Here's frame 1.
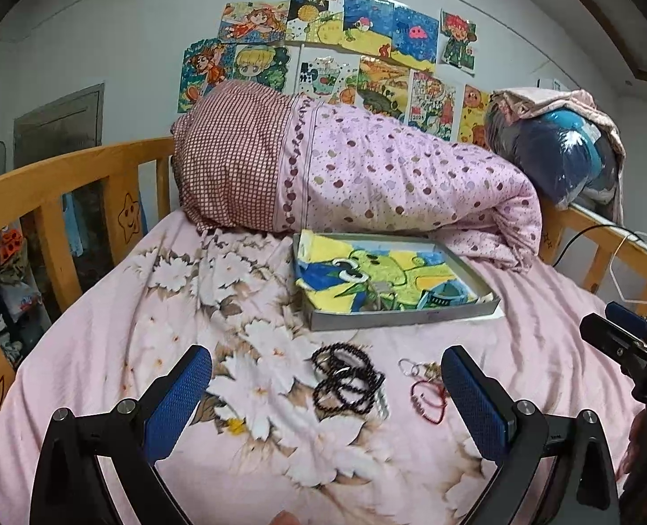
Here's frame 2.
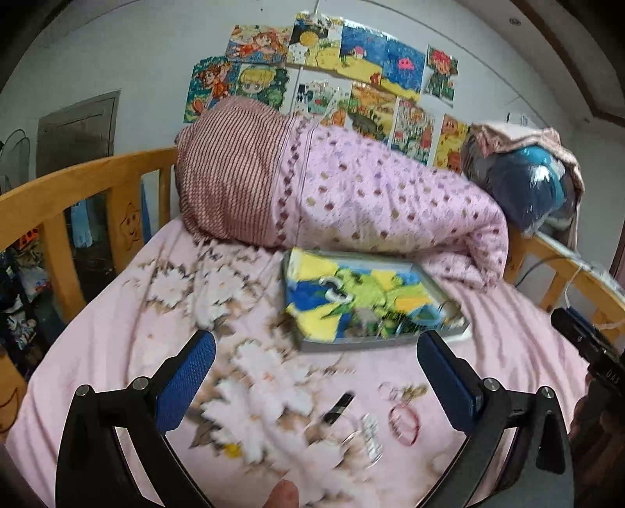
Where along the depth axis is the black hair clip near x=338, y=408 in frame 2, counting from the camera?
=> 248 mm.
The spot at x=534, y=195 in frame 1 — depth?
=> 527 mm.
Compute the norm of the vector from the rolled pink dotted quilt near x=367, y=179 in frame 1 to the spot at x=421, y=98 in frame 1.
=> 963 mm.
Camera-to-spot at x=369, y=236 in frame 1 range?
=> 587 mm.
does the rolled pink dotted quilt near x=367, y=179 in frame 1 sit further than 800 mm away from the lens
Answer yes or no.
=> No.
